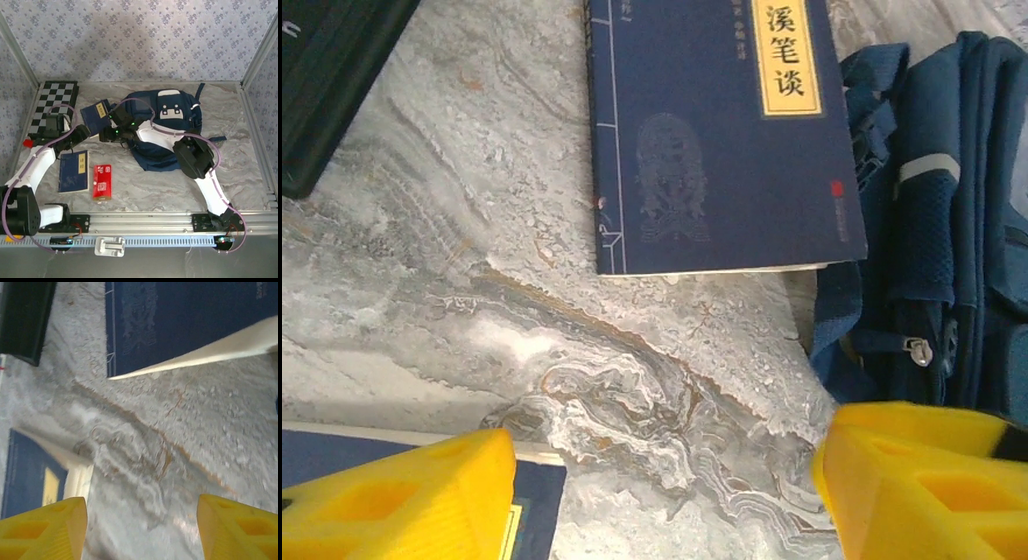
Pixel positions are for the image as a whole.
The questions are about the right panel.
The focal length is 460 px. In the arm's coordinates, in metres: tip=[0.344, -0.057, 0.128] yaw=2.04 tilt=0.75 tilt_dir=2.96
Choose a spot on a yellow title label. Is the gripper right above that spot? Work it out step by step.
Yellow title label: pixel (788, 61)
Where the gripper would land: (535, 396)
Error right in the image: about 0.119 m
Error up in the image: about 0.169 m
Image right, in the arm's axes = (cos(yaw), sin(yaw)) = (cos(2.04), sin(2.04)) = (-0.452, 0.892)
Image up, in the arm's axes = (-sin(yaw), cos(yaw)) = (-0.892, -0.452)
Move = error right * image right + error up * image up = 0.119 * (-0.452, 0.892) + 0.169 * (-0.892, -0.452) = (-0.205, 0.030) m
New position = tip + move = (0.344, -0.057) + (-0.205, 0.030) = (0.139, -0.027) m
Distance to move = sqrt((-0.205)^2 + 0.030^2) = 0.207 m
Lined up (within 0.02 m)? 0.207 >= 0.02, so no
